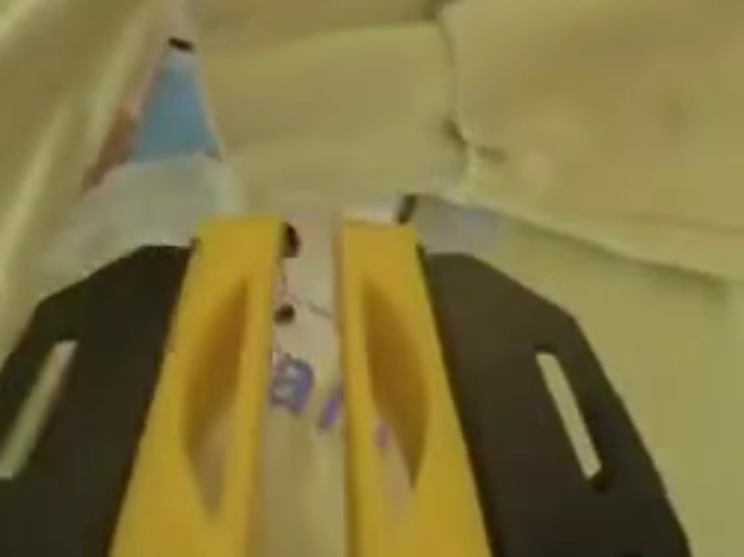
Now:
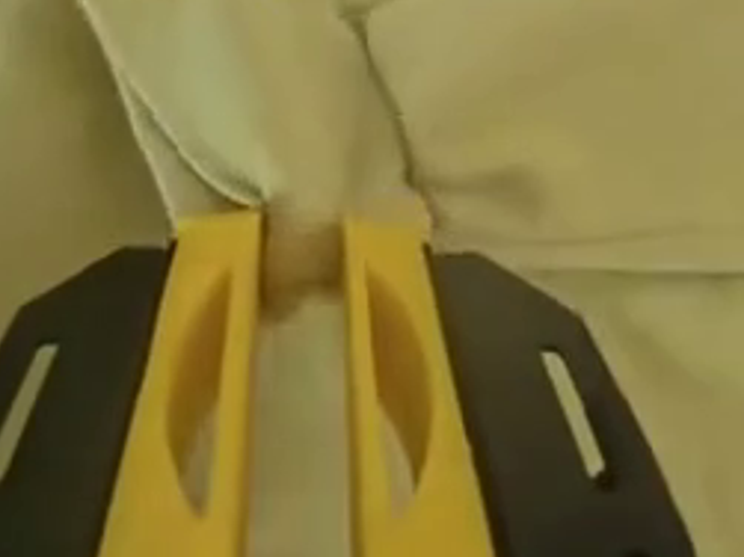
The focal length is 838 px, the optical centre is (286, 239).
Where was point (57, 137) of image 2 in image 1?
out of view
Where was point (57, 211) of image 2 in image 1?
out of view
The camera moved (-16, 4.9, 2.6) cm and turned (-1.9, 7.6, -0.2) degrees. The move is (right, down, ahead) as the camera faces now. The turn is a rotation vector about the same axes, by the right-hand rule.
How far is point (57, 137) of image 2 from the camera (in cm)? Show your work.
In image 1: out of view, so can't triangulate
Depth by eye ≈ 24.3 cm
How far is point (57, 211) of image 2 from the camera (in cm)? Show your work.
In image 1: out of view, so can't triangulate
Depth by eye ≈ 23.7 cm
